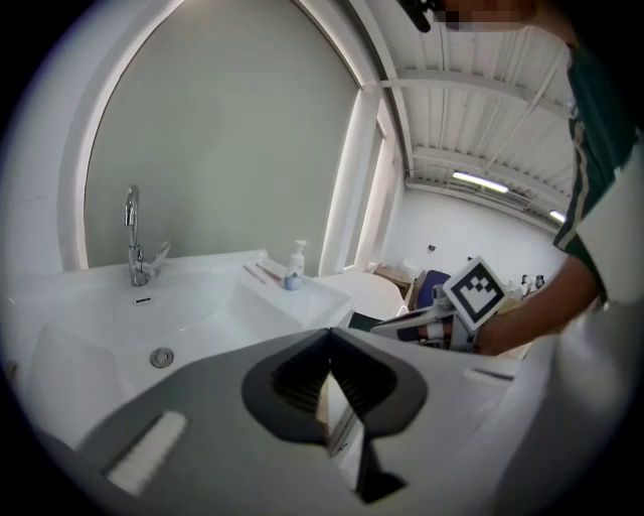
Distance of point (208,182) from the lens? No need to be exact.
About 20 in
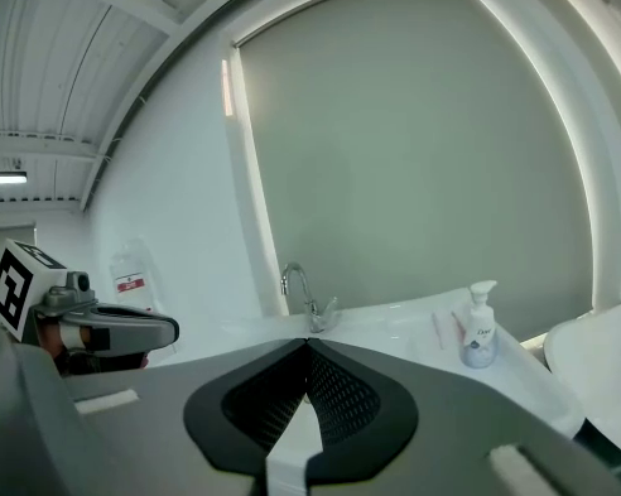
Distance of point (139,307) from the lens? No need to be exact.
About 42 in
